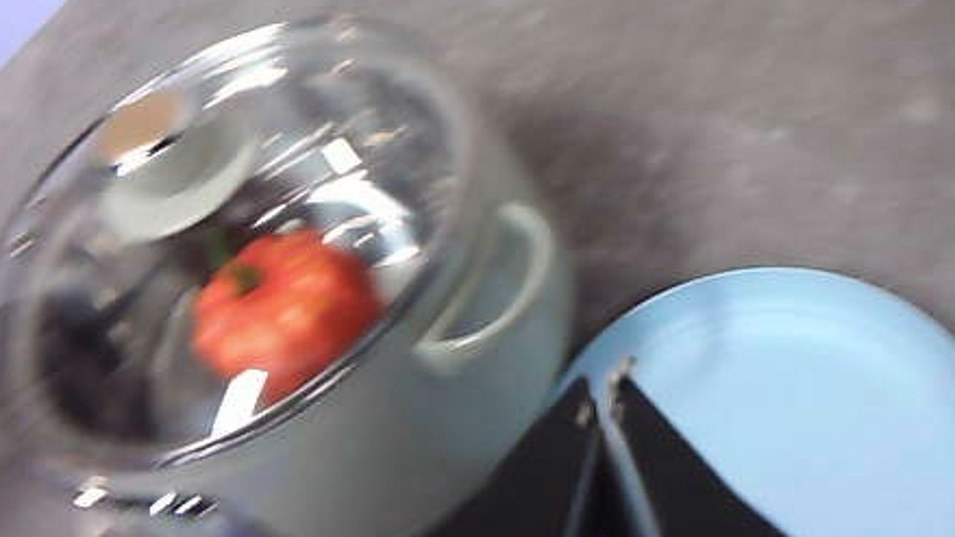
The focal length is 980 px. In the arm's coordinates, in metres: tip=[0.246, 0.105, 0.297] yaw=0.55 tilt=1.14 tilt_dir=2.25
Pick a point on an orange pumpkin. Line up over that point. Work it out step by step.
Orange pumpkin: at (279, 307)
Where the gripper would land: below the image
Gap right in the image ~ -0.195 m
Gap up in the image ~ 0.187 m
Image right, in the arm's axes = (cos(yaw), sin(yaw)) = (cos(0.55), sin(0.55)) = (0.853, 0.523)
Image up, in the arm's axes = (-sin(yaw), cos(yaw)) = (-0.523, 0.853)
Move = gap right * image right + gap up * image up = -0.195 * (0.853, 0.523) + 0.187 * (-0.523, 0.853) = (-0.264, 0.058) m
New position = tip + move = (0.246, 0.105) + (-0.264, 0.058) = (-0.018, 0.163) m
Length of the move = sqrt((-0.264)**2 + 0.058**2) = 0.270 m
Lined up to begin with (within 0.02 m)? 0.270 >= 0.02, so no
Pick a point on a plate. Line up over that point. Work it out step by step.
Plate: at (847, 411)
Where the gripper would land: below the image
Gap right in the image ~ 0.037 m
Gap up in the image ~ 0.154 m
Image right, in the arm's axes = (cos(yaw), sin(yaw)) = (cos(0.55), sin(0.55)) = (0.853, 0.523)
Image up, in the arm's axes = (-sin(yaw), cos(yaw)) = (-0.523, 0.853)
Move = gap right * image right + gap up * image up = 0.037 * (0.853, 0.523) + 0.154 * (-0.523, 0.853) = (-0.049, 0.151) m
New position = tip + move = (0.246, 0.105) + (-0.049, 0.151) = (0.197, 0.256) m
Length of the move = sqrt((-0.049)**2 + 0.151**2) = 0.159 m
Lined up to begin with (within 0.02 m)? 0.159 >= 0.02, so no
